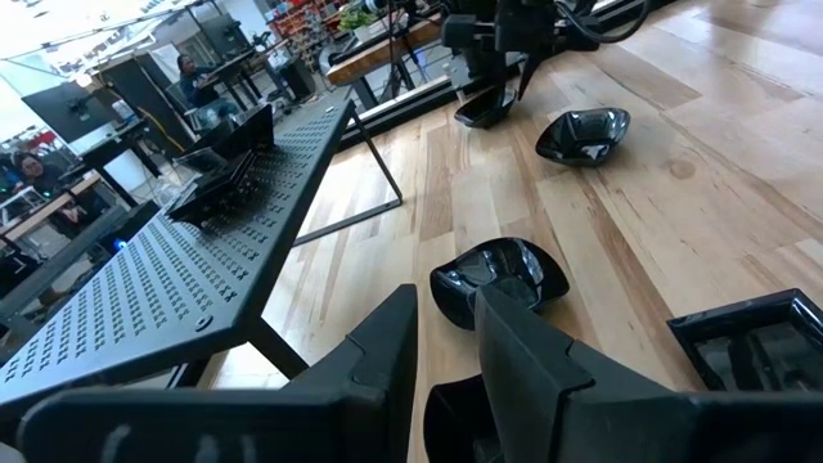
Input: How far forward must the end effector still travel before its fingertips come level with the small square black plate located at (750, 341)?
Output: 8.1 cm.
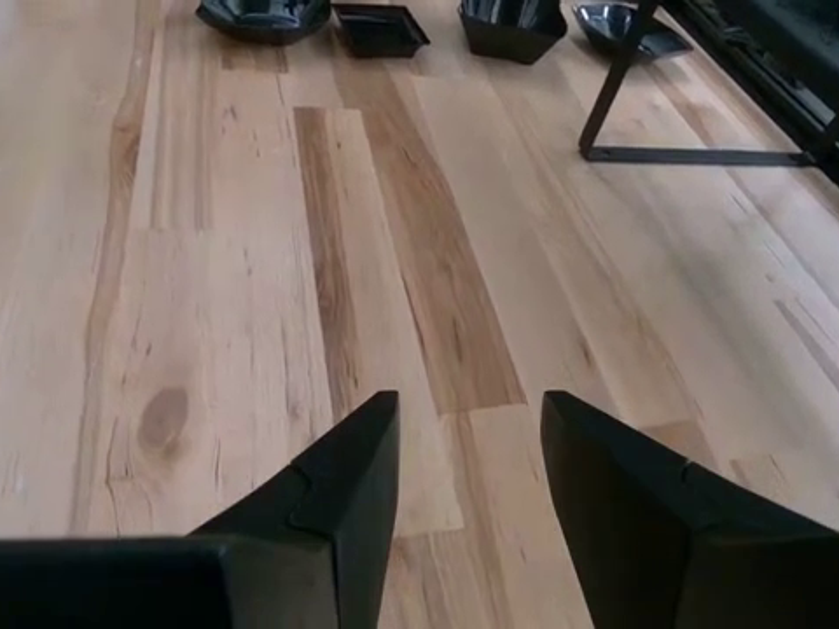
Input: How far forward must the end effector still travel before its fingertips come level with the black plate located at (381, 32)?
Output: 38.3 cm.
